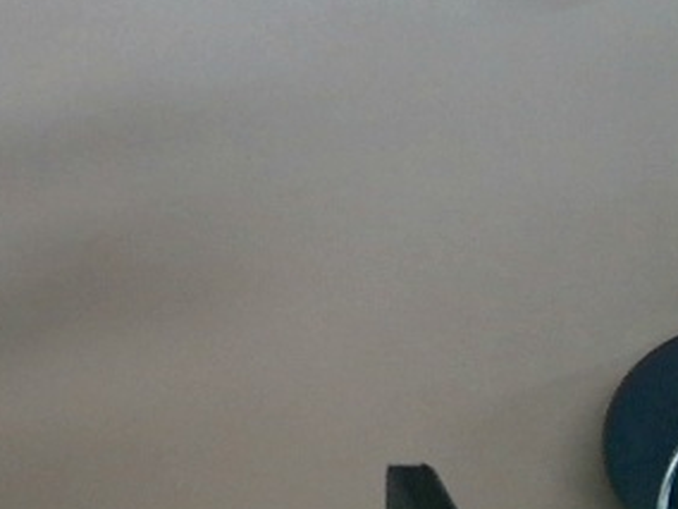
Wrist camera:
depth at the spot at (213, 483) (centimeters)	62.7
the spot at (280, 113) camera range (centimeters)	56.2
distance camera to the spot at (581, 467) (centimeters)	65.9
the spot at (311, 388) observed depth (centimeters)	61.7
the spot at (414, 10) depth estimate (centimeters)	55.6
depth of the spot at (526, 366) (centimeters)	63.3
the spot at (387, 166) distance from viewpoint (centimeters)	58.1
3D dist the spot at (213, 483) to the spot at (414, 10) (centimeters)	33.1
